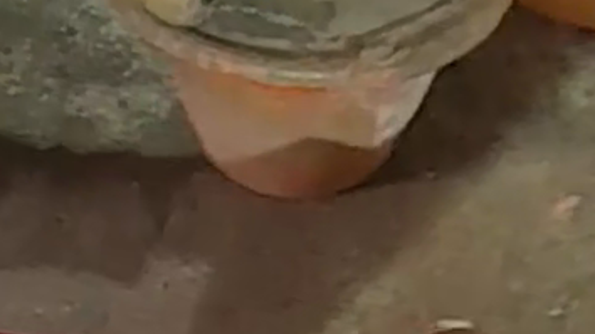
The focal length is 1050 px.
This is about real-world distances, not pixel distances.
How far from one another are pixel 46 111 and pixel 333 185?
9.16 inches

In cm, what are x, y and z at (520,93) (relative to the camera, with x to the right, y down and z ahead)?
(17.4, -5.9, 85.2)

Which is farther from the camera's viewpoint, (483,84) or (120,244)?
(483,84)

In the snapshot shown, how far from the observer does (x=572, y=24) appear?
2.964 feet

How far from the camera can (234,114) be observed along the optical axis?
71.8 centimetres

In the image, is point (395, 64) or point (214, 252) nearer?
point (395, 64)

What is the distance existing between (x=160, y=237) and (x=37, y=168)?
0.380ft

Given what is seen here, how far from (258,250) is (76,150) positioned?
0.166 meters

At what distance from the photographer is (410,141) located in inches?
32.44

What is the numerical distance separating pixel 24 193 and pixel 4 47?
14.6 centimetres

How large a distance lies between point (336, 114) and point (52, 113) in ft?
0.823

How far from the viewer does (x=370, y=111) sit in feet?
2.267

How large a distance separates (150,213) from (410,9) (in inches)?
9.36

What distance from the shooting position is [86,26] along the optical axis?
0.876 metres

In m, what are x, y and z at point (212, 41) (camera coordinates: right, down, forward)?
(-0.053, -0.079, 0.656)

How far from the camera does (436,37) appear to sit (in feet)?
2.140

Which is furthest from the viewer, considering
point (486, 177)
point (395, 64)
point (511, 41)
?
point (511, 41)

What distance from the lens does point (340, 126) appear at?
0.703 m

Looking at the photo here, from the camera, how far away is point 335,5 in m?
0.697

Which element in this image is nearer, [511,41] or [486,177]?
[486,177]

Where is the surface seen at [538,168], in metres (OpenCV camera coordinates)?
(0.176, 0.000, 0.804)

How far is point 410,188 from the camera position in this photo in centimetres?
79.2

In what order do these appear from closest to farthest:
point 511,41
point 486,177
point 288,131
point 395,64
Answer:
point 395,64
point 288,131
point 486,177
point 511,41
